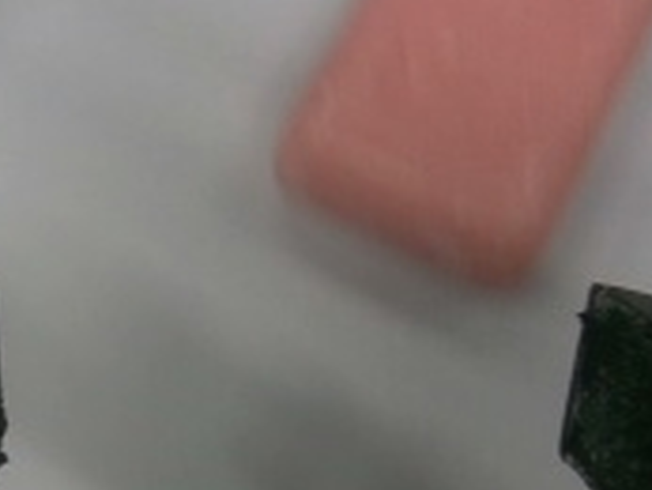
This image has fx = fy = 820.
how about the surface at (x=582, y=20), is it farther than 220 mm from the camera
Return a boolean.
False
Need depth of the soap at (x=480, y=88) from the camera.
Somewhere near 155 mm.
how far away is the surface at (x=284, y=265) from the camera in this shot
Around 173 mm.
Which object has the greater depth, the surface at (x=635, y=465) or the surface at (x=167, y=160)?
That would be the surface at (x=167, y=160).
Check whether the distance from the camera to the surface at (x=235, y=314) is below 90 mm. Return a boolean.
False
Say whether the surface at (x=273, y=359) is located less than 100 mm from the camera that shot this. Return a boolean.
False
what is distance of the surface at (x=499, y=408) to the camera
The depth is 168 mm.
